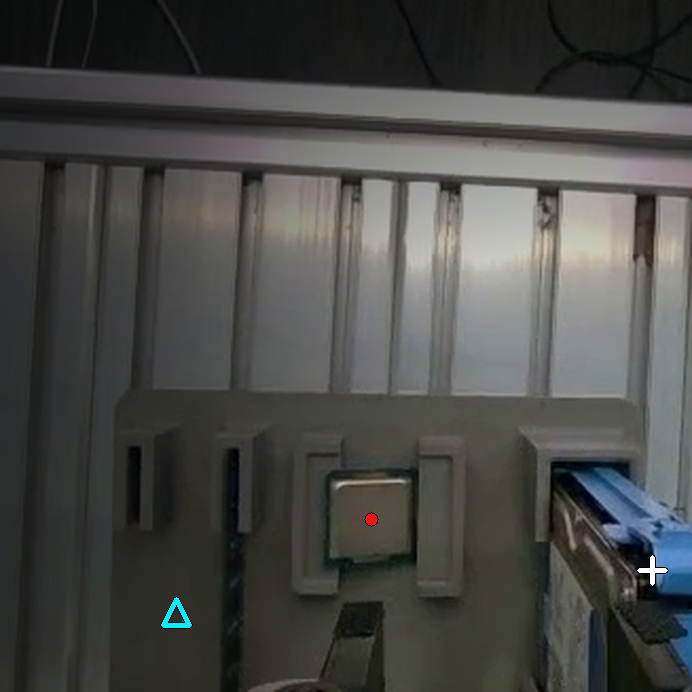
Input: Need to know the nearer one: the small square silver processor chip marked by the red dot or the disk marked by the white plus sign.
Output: the disk
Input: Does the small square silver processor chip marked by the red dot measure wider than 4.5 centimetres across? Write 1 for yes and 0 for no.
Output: 0
